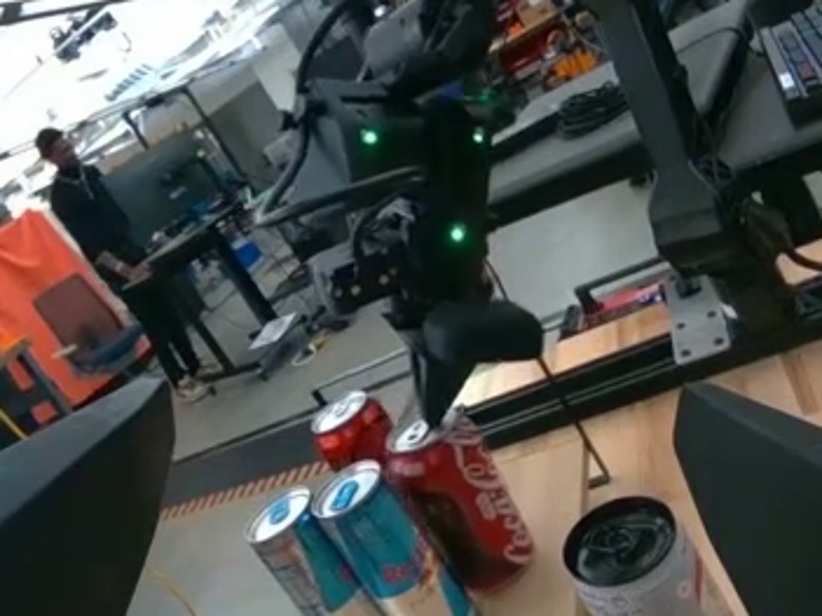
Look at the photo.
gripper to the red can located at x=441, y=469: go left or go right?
right
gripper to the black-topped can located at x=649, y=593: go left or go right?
right
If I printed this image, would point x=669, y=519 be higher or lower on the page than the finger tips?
lower
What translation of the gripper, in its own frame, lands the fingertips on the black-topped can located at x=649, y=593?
right 0.114 m / down 0.181 m / forward 0.162 m
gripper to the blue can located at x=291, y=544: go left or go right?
left
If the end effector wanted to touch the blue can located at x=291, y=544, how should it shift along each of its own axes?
left 0.054 m / down 0.272 m / forward 0.306 m
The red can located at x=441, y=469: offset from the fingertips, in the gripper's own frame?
right 0.045 m / down 0.238 m / forward 0.341 m
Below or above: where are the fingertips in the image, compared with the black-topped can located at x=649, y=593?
above
